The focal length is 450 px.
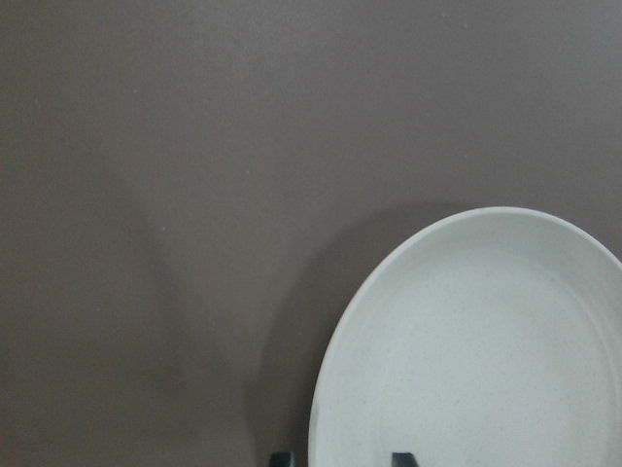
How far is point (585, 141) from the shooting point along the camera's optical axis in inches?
11.29

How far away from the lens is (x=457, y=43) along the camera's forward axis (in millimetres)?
265

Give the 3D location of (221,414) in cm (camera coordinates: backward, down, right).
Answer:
(-20.2, 8.0, -4.0)

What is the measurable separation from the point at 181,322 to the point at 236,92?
0.371ft

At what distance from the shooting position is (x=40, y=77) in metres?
0.198

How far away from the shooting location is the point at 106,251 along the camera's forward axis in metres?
0.197

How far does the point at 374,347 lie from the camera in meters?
0.210

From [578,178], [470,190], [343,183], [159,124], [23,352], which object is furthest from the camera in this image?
[578,178]

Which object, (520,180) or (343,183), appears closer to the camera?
(343,183)

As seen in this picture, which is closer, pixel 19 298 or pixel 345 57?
pixel 19 298

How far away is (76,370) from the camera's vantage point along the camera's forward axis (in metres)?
0.188

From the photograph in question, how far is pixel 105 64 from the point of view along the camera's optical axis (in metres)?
0.207

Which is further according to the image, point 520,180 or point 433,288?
point 520,180

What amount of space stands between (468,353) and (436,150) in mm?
110

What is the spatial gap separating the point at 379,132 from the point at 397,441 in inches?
6.09

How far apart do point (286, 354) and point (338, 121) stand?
0.399 ft

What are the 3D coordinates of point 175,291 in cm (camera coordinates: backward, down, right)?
(-20.3, 2.5, -6.1)

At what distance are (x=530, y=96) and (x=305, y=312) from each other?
0.193m

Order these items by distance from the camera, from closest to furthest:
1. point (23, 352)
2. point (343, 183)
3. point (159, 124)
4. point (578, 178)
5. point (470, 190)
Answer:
point (23, 352) → point (159, 124) → point (343, 183) → point (470, 190) → point (578, 178)

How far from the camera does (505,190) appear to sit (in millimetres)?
264

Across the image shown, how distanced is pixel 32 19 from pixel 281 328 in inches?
7.04

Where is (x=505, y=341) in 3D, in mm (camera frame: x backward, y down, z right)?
(-235, 54, 101)

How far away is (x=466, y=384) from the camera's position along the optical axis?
226 millimetres
